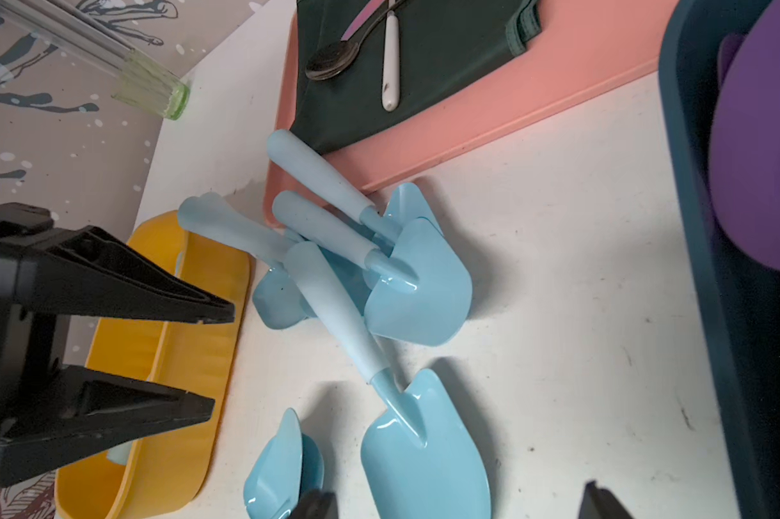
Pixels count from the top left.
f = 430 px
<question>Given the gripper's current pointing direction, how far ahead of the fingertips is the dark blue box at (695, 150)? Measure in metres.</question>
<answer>0.083 m</answer>
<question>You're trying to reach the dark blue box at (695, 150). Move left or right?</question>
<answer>right</answer>
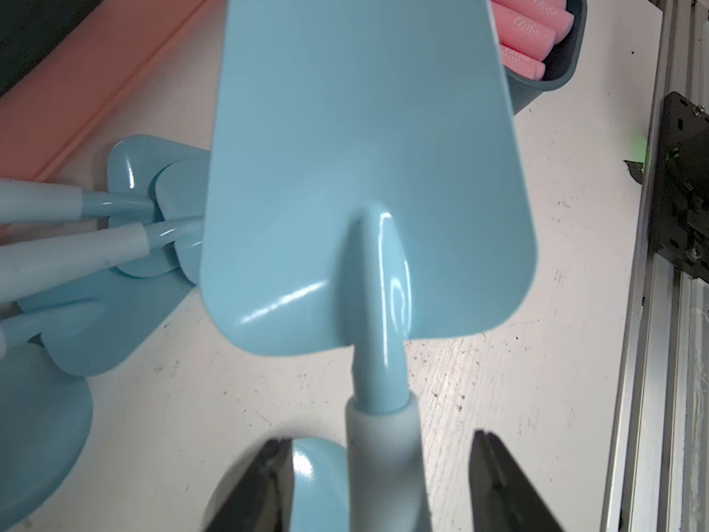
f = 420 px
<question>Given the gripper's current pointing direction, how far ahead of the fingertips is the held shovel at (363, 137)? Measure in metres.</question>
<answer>0.022 m</answer>
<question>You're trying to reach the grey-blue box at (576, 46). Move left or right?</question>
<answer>right</answer>
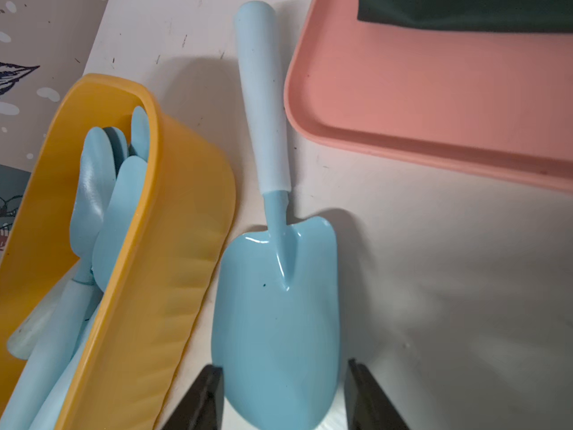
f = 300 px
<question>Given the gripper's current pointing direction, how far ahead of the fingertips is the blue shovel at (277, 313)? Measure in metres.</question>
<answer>0.046 m</answer>
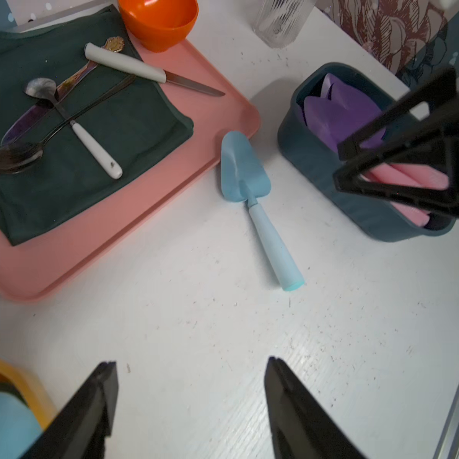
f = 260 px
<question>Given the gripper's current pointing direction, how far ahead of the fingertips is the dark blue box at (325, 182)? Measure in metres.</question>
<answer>0.272 m</answer>
